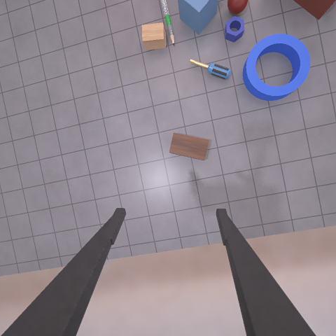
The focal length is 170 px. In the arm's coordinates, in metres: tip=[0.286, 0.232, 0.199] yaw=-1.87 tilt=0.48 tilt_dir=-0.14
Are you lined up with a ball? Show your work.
Ball: pixel (236, 5)
Where the gripper would land: (186, 182)
Error right in the image ~ 0.091 m
Error up in the image ~ 0.322 m
Image right, in the arm's axes = (cos(yaw), sin(yaw)) = (cos(-1.87), sin(-1.87)) = (-0.295, -0.956)
Image up, in the arm's axes = (-sin(yaw), cos(yaw)) = (0.956, -0.295)
Move = error right * image right + error up * image up = 0.091 * (-0.295, -0.956) + 0.322 * (0.956, -0.295) = (0.281, -0.182) m
Target = tip + move = (0.286, 0.232) + (0.281, -0.182) = (0.567, 0.050) m
Length of the move = sqrt(0.281**2 + (-0.182)**2) = 0.335 m
Lined up (within 0.02 m)? 0.335 >= 0.02, so no
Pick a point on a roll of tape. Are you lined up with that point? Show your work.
Roll of tape: pixel (286, 49)
Where the gripper would land: (186, 182)
Error right in the image ~ 0.182 m
Error up in the image ~ 0.248 m
Image right, in the arm's axes = (cos(yaw), sin(yaw)) = (cos(-1.87), sin(-1.87)) = (-0.295, -0.956)
Image up, in the arm's axes = (-sin(yaw), cos(yaw)) = (0.956, -0.295)
Move = error right * image right + error up * image up = 0.182 * (-0.295, -0.956) + 0.248 * (0.956, -0.295) = (0.183, -0.247) m
Target = tip + move = (0.286, 0.232) + (0.183, -0.247) = (0.469, -0.015) m
Length of the move = sqrt(0.183**2 + (-0.247)**2) = 0.307 m
Lined up (within 0.02 m)? 0.307 >= 0.02, so no
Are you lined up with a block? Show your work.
Block: pixel (189, 146)
Where the gripper would land: (186, 182)
Error right in the image ~ 0.006 m
Error up in the image ~ 0.071 m
Image right, in the arm's axes = (cos(yaw), sin(yaw)) = (cos(-1.87), sin(-1.87)) = (-0.295, -0.956)
Image up, in the arm's axes = (-sin(yaw), cos(yaw)) = (0.956, -0.295)
Move = error right * image right + error up * image up = 0.006 * (-0.295, -0.956) + 0.071 * (0.956, -0.295) = (0.066, -0.027) m
Target = tip + move = (0.286, 0.232) + (0.066, -0.027) = (0.352, 0.205) m
Length of the move = sqrt(0.066**2 + (-0.027)**2) = 0.071 m
Lined up (within 0.02 m)? 0.071 >= 0.02, so no
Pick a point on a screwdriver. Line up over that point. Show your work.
Screwdriver: pixel (214, 69)
Where the gripper would land: (186, 182)
Error right in the image ~ 0.054 m
Error up in the image ~ 0.216 m
Image right, in the arm's axes = (cos(yaw), sin(yaw)) = (cos(-1.87), sin(-1.87)) = (-0.295, -0.956)
Image up, in the arm's axes = (-sin(yaw), cos(yaw)) = (0.956, -0.295)
Move = error right * image right + error up * image up = 0.054 * (-0.295, -0.956) + 0.216 * (0.956, -0.295) = (0.191, -0.115) m
Target = tip + move = (0.286, 0.232) + (0.191, -0.115) = (0.477, 0.117) m
Length of the move = sqrt(0.191**2 + (-0.115)**2) = 0.223 m
Lined up to begin with (within 0.02 m)? 0.223 >= 0.02, so no
